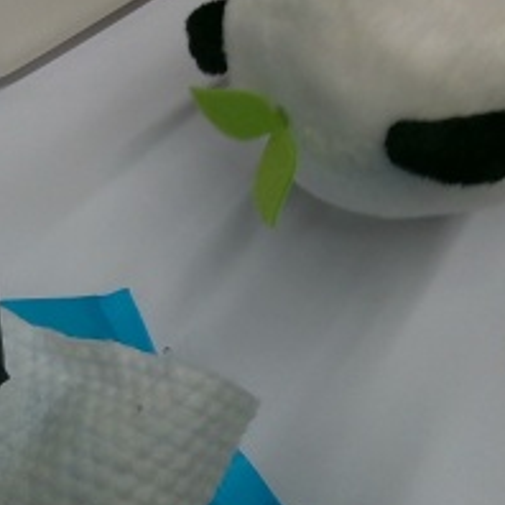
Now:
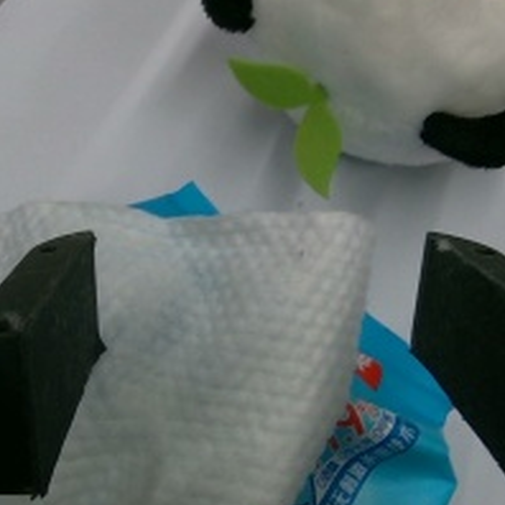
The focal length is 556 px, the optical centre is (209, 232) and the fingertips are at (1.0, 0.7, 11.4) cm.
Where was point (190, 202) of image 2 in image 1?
[113, 309]
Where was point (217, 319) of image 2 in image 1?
[29, 458]
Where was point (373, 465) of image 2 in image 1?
out of view
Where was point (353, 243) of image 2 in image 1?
[211, 409]
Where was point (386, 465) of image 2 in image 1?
out of view
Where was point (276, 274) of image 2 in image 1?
[107, 423]
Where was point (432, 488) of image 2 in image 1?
out of view
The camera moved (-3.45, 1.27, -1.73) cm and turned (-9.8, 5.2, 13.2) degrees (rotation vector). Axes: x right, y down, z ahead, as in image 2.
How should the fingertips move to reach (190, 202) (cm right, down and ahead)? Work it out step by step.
In image 1: (113, 309)
Lens distortion: small
With the camera's turn undone = (113, 309) rotated by (9.8, -5.2, -13.2) degrees = (71, 241)
Disparity in x = 71 - 190 = -119 px
Pixels from centre = 71 - 209 = -138 px
Depth = (focal length * move right - pixels from centre * move ahead) / disparity = (556 * (-3.45) - (-138) * (-1.73)) / (-119) = (-1918.2 - 238.74) / (-119) = -2156.94 / (-119) = 18.1 cm
Right of the camera = (x - centre x) * depth / focal length = (190 - 209) * 18.1 / 556 = -0.6 cm
Down from the camera = (y - centre y) * depth / focal length = (202 - 232) * 18.1 / 556 = -1.0 cm
Offset = (right, down, depth) - fingertips = (-0.6, -1.0, 18.1) - (1.0, 0.7, 11.4) = (-1.6, -1.7, 6.7) cm
Between the fingers? no
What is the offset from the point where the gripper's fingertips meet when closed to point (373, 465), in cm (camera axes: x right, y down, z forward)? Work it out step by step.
In image 1: out of view, so can't triangulate
Estimated depth ≈ 13.4 cm
Right of the camera = (x - centre x) * depth / focal length = (373 - 209) * 13.4 / 556 = 4.0 cm
Down from the camera = (y - centre y) * depth / focal length = (465 - 232) * 13.4 / 556 = 5.6 cm
Offset = (right, down, depth) - fingertips = (4.0, 5.6, 13.4) - (1.0, 0.7, 11.4) = (3.0, 4.9, 2.0) cm
Between the fingers? no
